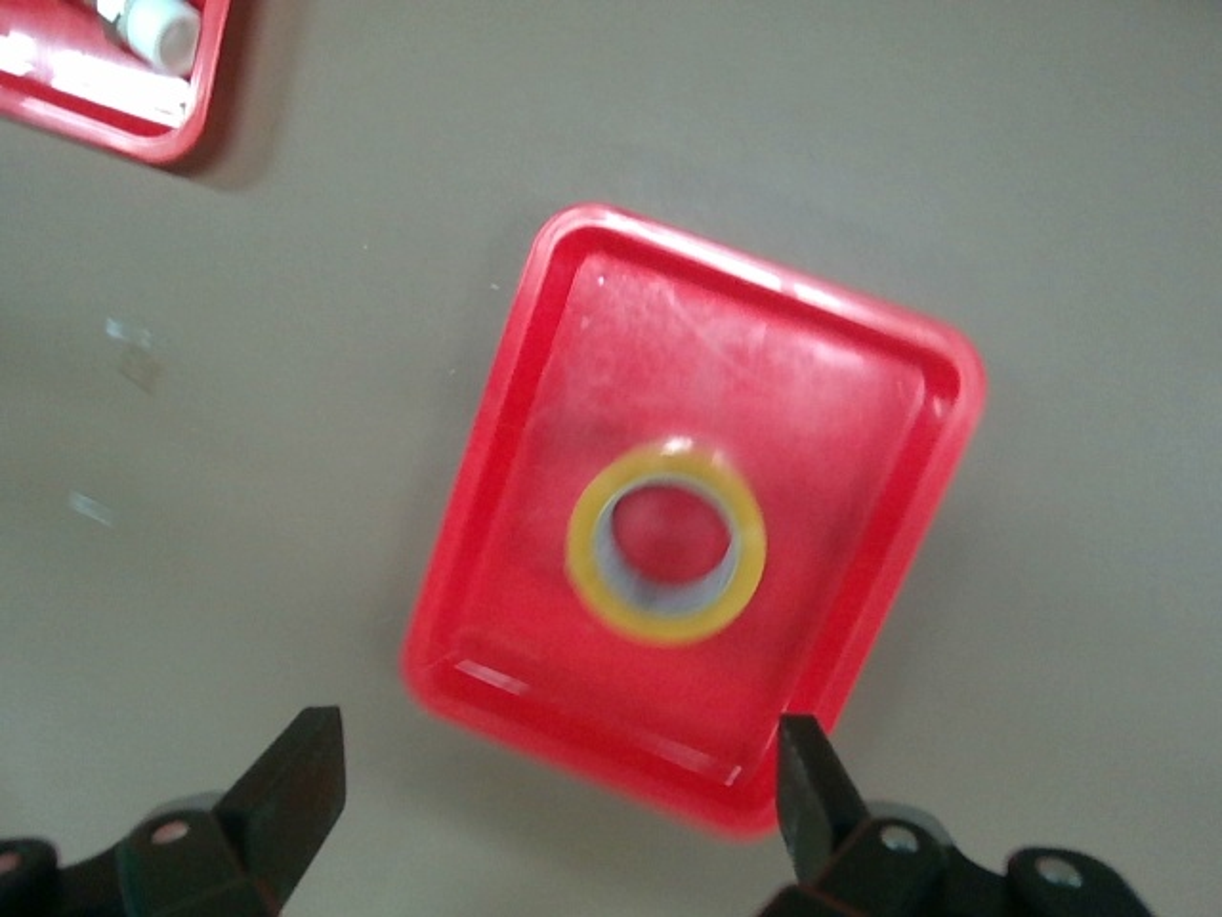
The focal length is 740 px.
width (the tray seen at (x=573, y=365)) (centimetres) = 26.5
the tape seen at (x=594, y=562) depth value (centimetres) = 45.6
